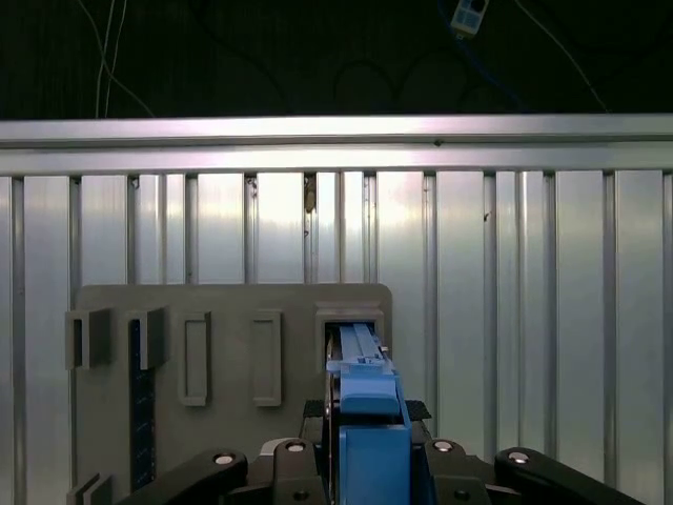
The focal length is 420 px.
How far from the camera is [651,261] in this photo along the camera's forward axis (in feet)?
0.912

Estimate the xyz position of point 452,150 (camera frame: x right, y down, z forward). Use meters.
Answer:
(0.080, -0.071, 0.280)

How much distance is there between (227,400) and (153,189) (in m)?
0.149

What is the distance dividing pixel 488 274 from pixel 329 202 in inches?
4.62

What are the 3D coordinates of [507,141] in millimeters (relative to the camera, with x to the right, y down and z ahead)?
(117, -78, 281)

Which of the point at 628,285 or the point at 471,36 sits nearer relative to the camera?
the point at 628,285

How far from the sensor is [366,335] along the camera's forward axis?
20.8 cm

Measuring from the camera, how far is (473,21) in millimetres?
1094

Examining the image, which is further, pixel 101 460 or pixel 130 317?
pixel 101 460

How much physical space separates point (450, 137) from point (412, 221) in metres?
0.062

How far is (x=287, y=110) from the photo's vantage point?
112.1 centimetres

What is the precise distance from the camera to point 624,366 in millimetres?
278

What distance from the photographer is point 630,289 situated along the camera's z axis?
278mm

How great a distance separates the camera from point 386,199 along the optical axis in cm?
28.0

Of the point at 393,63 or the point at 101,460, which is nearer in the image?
the point at 101,460

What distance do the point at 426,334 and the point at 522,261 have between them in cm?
8.1

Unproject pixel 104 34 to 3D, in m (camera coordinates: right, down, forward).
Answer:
(-0.633, -0.616, 1.139)

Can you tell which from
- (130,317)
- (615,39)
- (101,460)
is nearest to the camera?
(130,317)

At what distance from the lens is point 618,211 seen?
0.913ft

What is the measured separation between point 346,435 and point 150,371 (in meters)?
0.192

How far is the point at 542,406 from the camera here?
0.278 metres

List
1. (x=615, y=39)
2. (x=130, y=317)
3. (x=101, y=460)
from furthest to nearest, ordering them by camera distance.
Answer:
1. (x=615, y=39)
2. (x=101, y=460)
3. (x=130, y=317)

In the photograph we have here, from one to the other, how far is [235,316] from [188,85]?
1050mm
